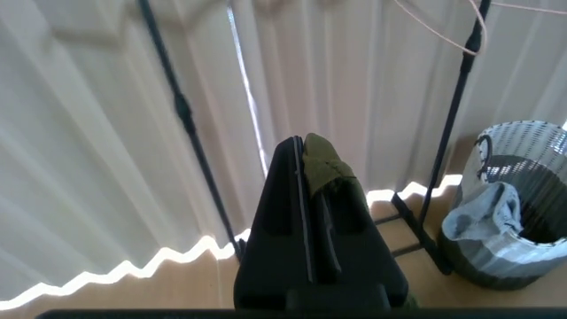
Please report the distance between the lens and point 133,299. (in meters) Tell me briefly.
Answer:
Somewhere near 1.21 m.
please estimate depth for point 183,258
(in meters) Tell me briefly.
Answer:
Roughly 1.31 m from the viewpoint.
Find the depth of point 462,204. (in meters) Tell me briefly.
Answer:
The depth is 0.81 m.
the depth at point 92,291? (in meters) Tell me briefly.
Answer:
1.26 m.
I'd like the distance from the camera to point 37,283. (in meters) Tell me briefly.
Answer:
Roughly 1.22 m.
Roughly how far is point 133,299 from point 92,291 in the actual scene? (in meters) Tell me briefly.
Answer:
They're about 0.21 m apart.
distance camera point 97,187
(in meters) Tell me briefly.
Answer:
The depth is 0.98 m.
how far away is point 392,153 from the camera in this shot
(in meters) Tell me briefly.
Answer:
Somewhere near 1.20 m.
